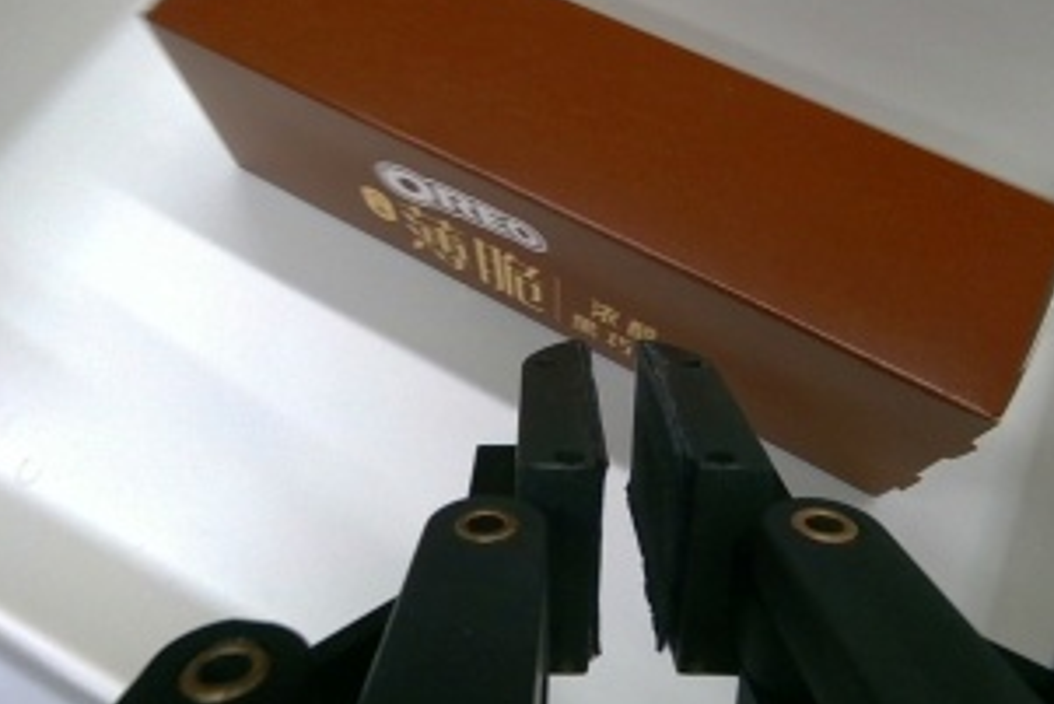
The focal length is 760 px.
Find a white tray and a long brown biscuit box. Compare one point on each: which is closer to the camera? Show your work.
White tray: pixel (155, 362), depth ≈ 18.6 cm
Long brown biscuit box: pixel (646, 183), depth ≈ 13.9 cm
Compare the depths: 13.9 < 18.6
Closer: long brown biscuit box
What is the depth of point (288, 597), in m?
0.17
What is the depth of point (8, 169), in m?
0.21
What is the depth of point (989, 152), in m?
0.19
